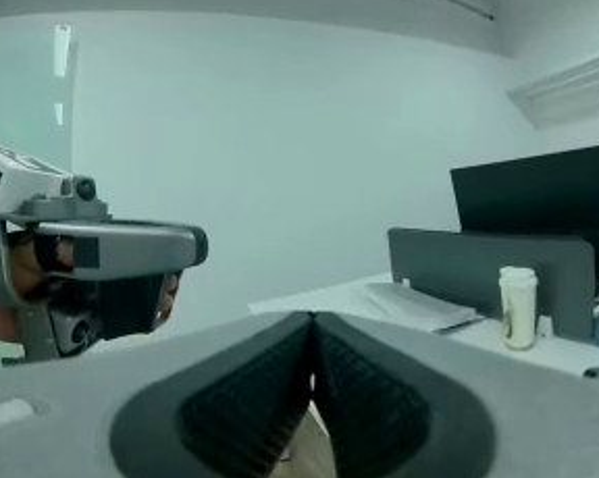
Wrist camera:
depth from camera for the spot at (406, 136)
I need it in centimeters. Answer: 238
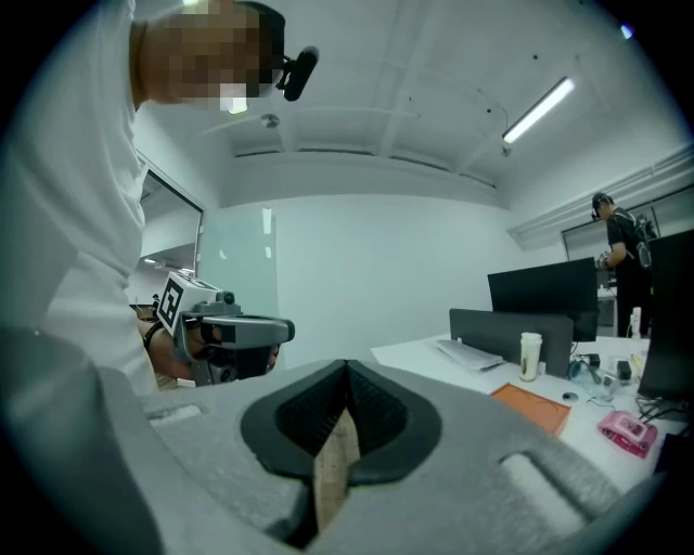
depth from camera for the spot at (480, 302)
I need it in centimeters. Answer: 210
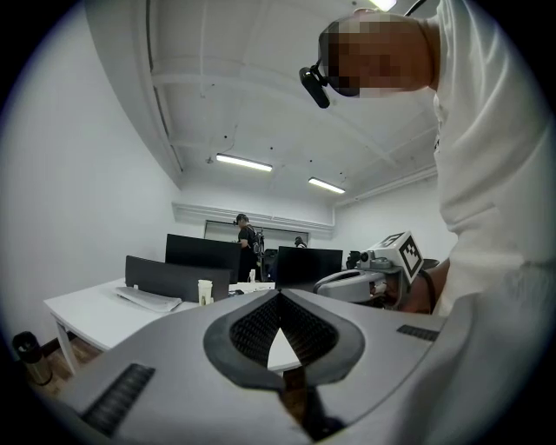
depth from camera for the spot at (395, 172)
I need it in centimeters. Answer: 278
